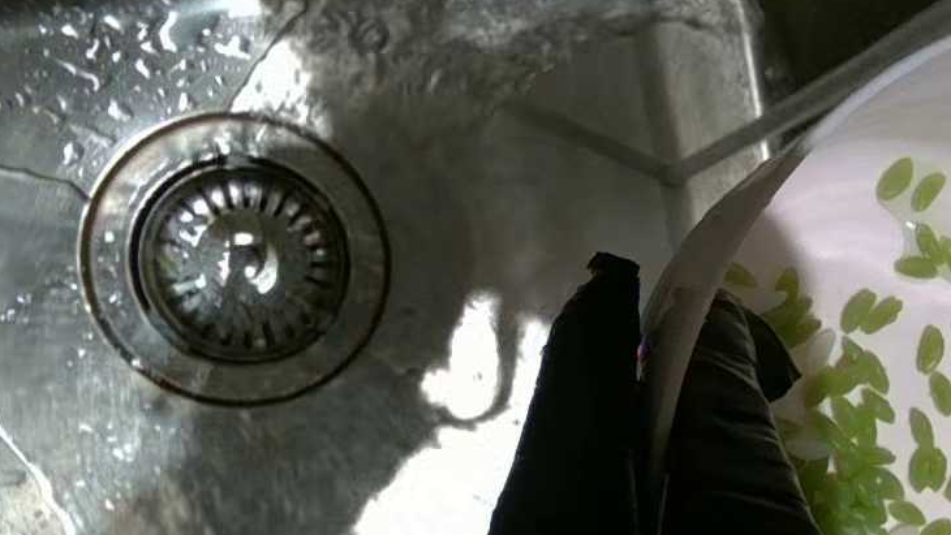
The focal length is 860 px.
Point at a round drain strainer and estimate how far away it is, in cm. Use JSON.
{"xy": [235, 242], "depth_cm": 32.5}
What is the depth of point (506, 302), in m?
0.352
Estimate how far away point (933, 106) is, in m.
0.145
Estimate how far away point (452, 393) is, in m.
0.352
